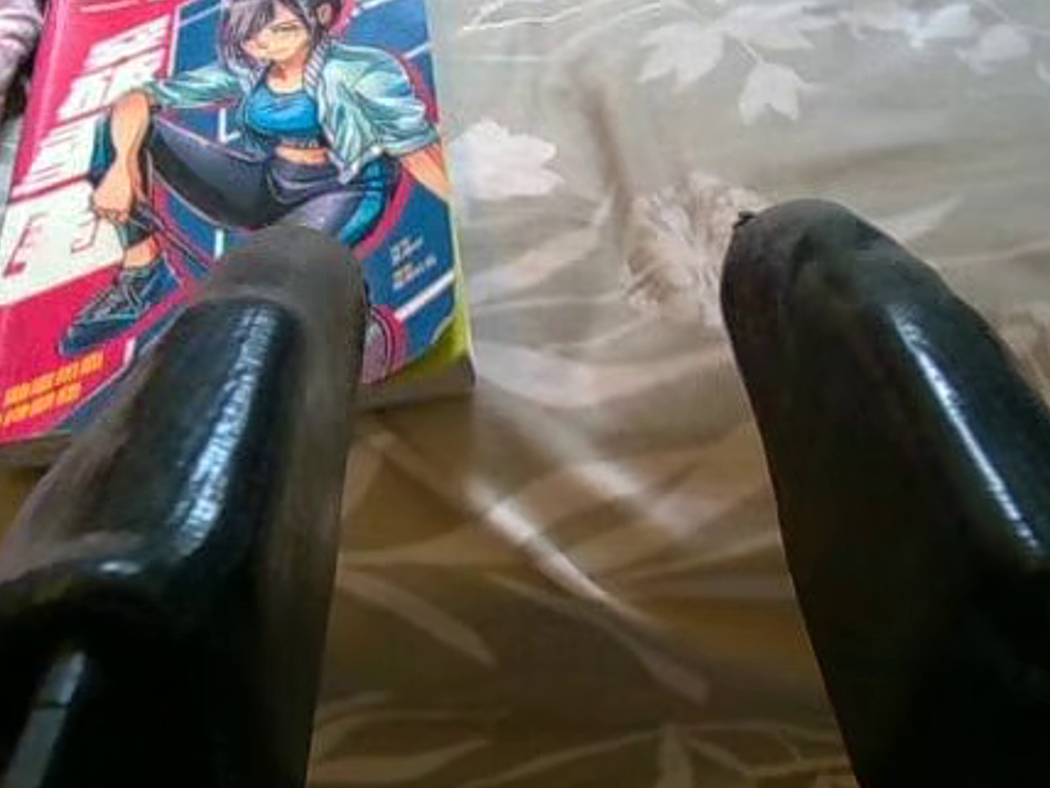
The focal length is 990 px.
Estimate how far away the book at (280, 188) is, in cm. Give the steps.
Physical size ≈ 14.2 cm
Edges: (2, 235), (443, 161)
Size in the image = √((443 - 2)² + (235 - 161)²) = 447 px
Depth = focal length · physical size / size in the image = 990 · 14.2 / 447 = 31.4 cm
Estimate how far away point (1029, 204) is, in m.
0.306
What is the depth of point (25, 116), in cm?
34.5
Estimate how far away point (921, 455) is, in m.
0.062
